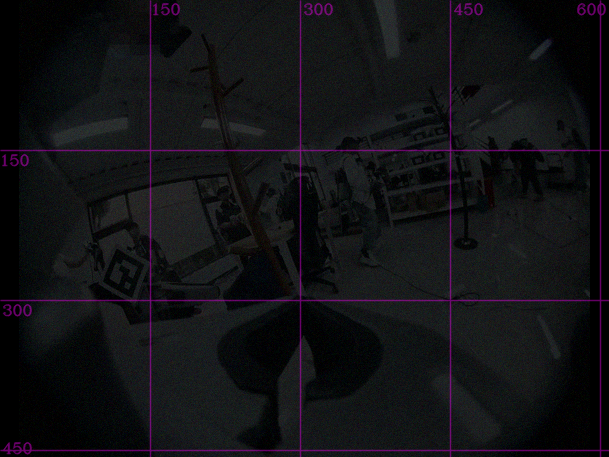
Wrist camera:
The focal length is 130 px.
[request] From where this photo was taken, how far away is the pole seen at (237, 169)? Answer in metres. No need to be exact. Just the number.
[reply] 0.3
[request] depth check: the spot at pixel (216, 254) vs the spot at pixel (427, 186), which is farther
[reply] spot at pixel (216, 254)
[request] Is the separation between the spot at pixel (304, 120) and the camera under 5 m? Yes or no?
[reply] Yes.
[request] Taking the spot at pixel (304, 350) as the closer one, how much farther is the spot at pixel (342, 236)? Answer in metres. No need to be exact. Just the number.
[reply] 2.0
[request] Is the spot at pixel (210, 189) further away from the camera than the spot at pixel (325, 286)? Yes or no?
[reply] Yes.
